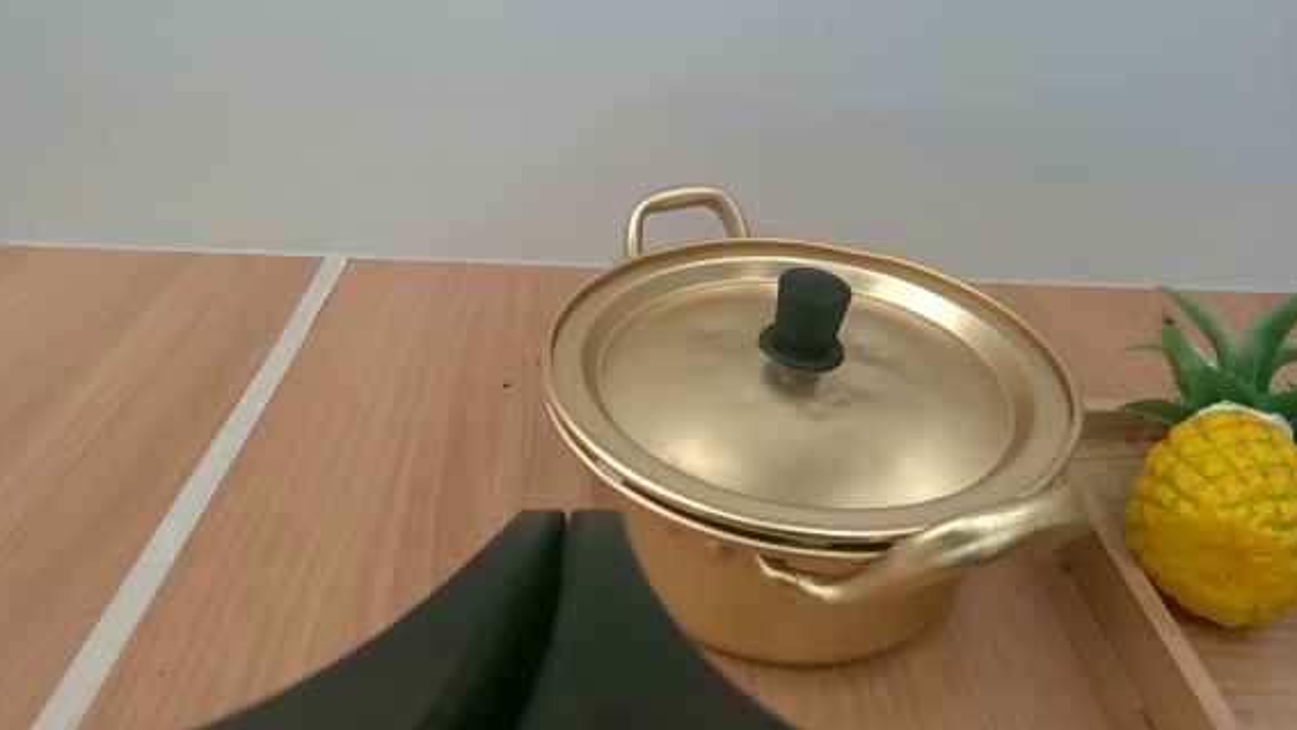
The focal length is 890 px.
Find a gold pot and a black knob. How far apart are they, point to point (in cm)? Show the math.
Gold pot: pixel (822, 470), depth ≈ 24.5 cm
Black knob: pixel (804, 319), depth ≈ 27.3 cm
Difference across the image ≈ 4.2 cm
Depth difference = 27.3 - 24.5 = 2.8 cm
Distance = √(difference across the image² + depth difference²) = √(4.2² + 2.8²) = 5.0 cm
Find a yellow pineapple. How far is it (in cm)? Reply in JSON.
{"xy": [1234, 509], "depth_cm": 25.8}
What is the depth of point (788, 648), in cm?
26.2
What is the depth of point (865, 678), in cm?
27.1
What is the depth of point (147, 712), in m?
0.247
